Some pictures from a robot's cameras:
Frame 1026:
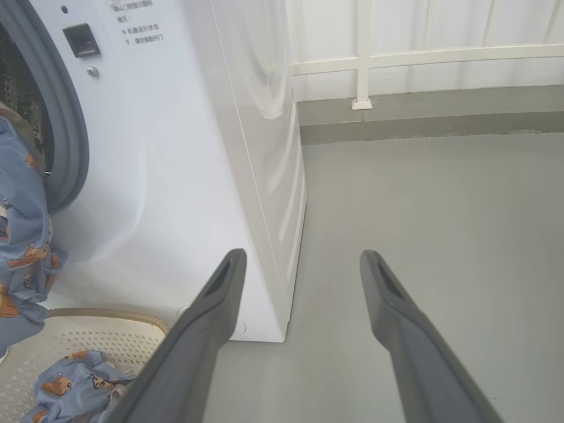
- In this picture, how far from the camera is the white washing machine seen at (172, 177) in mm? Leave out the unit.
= 270
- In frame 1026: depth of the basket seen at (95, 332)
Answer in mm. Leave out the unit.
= 455
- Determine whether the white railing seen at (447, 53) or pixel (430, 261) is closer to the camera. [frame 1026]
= pixel (430, 261)
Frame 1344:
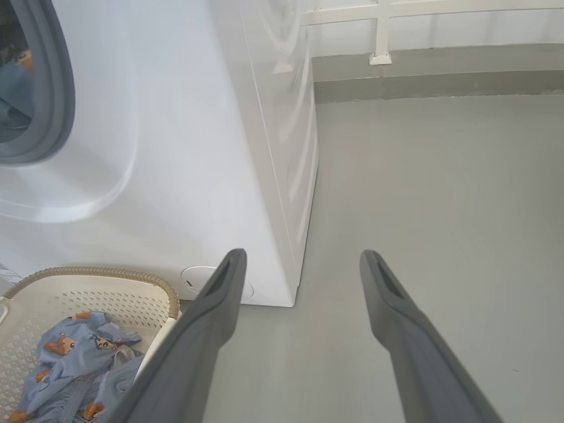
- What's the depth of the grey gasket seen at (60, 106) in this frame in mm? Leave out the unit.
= 271
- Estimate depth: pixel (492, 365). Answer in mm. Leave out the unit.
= 329
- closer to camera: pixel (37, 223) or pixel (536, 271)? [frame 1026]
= pixel (37, 223)
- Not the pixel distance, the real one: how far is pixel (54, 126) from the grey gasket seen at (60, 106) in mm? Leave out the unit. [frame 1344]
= 29
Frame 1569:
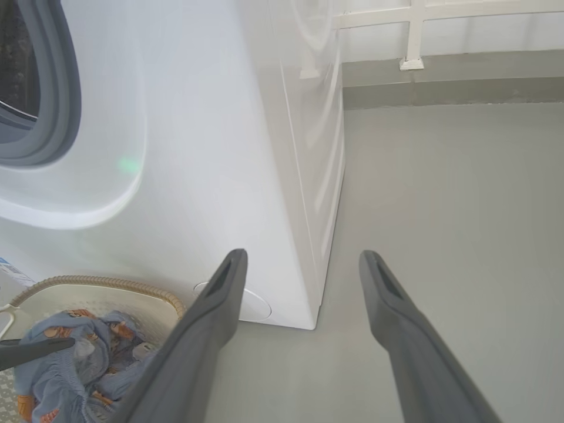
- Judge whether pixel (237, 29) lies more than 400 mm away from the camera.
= No.
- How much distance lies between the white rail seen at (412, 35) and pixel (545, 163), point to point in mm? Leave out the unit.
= 533
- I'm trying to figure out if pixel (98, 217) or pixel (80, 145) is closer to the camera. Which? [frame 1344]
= pixel (80, 145)
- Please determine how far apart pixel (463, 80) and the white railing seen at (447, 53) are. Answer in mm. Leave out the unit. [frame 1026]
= 155
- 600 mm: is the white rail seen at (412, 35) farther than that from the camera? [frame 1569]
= Yes.
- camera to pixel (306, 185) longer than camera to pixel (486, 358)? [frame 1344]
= Yes.
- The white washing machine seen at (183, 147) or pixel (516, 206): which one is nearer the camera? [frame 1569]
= white washing machine seen at (183, 147)
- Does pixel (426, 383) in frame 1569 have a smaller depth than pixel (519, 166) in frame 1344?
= Yes.
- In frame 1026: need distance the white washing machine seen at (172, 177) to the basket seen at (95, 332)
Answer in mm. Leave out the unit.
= 351
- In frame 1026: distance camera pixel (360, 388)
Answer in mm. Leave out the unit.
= 384
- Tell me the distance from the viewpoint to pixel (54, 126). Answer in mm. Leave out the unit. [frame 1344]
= 288
